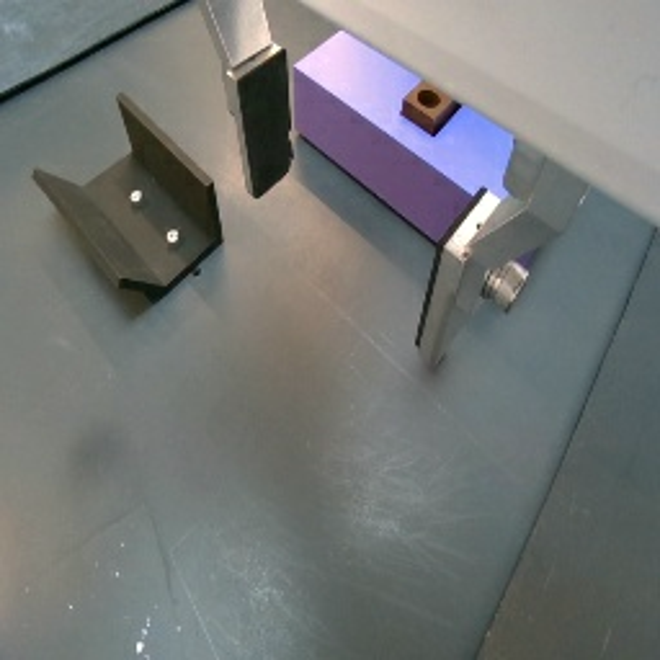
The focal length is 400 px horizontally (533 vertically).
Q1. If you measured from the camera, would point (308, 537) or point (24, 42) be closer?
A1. Point (308, 537).

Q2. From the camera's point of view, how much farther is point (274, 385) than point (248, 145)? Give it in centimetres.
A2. Roughly 12cm.

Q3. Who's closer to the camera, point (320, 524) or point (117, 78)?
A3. Point (320, 524).

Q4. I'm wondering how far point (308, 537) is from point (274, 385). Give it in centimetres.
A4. Roughly 8cm.

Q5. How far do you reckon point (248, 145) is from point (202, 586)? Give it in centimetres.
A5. Roughly 18cm.

